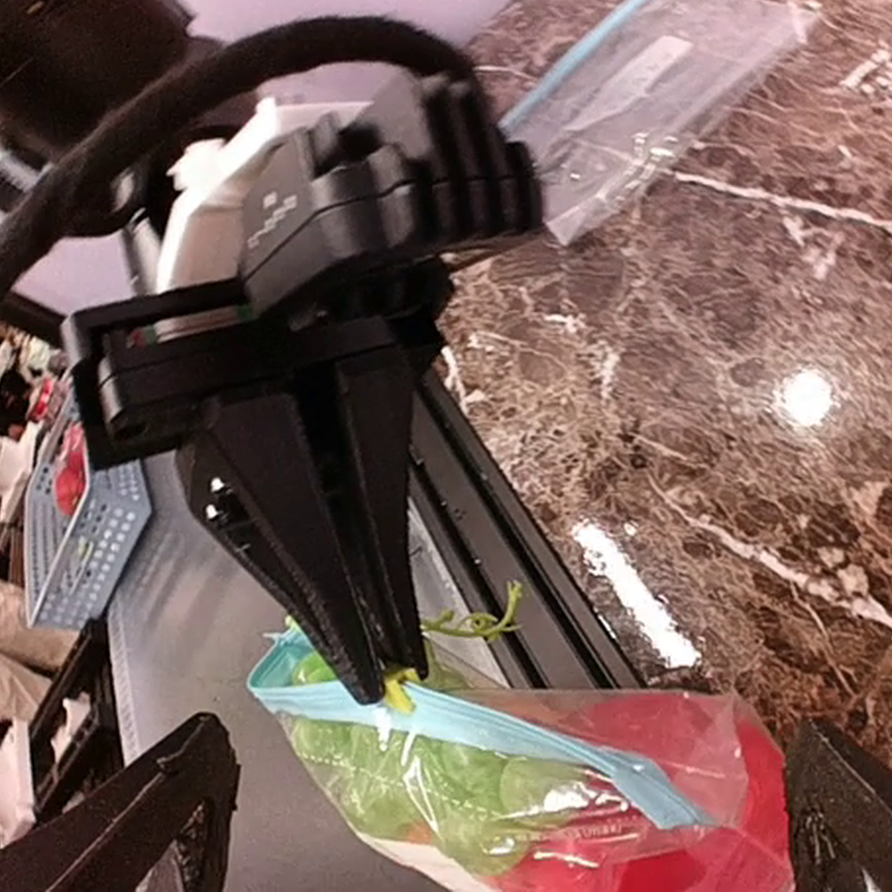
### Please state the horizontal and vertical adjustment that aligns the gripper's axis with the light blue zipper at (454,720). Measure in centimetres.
Go 1.2 cm to the left and 3.0 cm down.

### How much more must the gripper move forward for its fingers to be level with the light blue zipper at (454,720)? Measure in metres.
Approximately 0.033 m.

